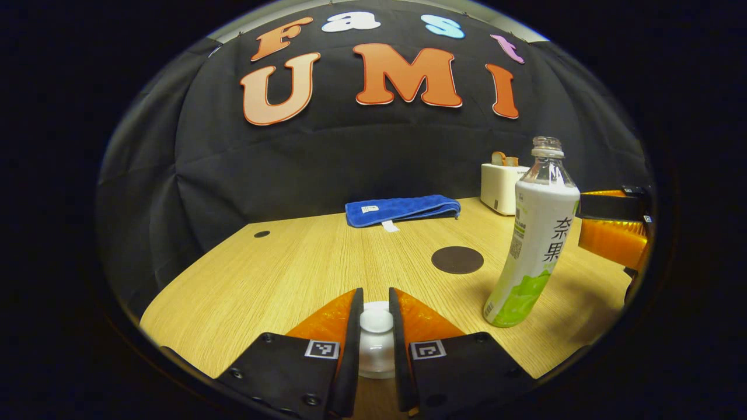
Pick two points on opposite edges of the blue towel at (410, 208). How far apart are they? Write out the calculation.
True span: about 36.1 cm
Endpoints: (346, 215), (459, 204)
Apparent span = sqrt((459 - 346)^2 + (215 - 204)^2) = 114 px
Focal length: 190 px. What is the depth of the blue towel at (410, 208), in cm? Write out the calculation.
Distance from the camera = focal length * true span / apparent span = 190 * 36.1 / 114 = 60.2 cm
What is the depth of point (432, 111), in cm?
51.3
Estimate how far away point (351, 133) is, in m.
0.553
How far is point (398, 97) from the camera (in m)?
0.493
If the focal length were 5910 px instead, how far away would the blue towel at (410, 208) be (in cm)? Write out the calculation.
Distance from the camera = focal length * true span / apparent span = 5910 * 36.1 / 114 = 1871.5 cm
